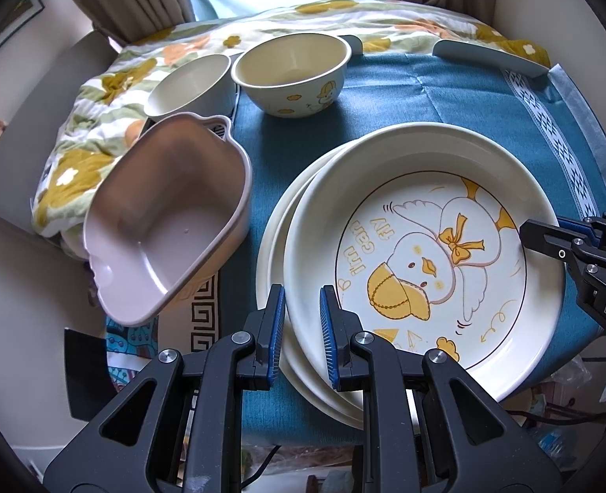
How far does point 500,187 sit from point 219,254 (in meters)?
0.192

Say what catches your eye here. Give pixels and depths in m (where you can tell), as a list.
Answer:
- duck bowl [291,76]: 0.223 m
- duck plate [424,273]: 0.130 m
- flowered quilt [86,167]

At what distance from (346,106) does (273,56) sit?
100 mm

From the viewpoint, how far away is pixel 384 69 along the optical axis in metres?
0.221

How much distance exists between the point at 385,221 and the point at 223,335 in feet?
0.448

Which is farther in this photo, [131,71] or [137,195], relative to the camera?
[131,71]

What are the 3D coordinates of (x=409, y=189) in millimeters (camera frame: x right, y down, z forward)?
(69, -36, 144)

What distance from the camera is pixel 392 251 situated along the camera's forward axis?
0.447 ft

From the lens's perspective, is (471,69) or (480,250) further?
(471,69)

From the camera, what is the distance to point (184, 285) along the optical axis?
117 millimetres

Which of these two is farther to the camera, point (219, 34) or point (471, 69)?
point (219, 34)

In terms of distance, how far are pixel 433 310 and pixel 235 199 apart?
16.0 centimetres

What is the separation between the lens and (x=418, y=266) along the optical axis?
0.132m

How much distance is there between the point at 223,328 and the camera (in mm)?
164

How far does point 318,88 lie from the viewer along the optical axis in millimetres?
166

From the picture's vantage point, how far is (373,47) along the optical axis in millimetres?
448

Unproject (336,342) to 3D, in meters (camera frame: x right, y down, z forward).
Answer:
(0.011, 0.033, 0.077)

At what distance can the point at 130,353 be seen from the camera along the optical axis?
0.540 ft
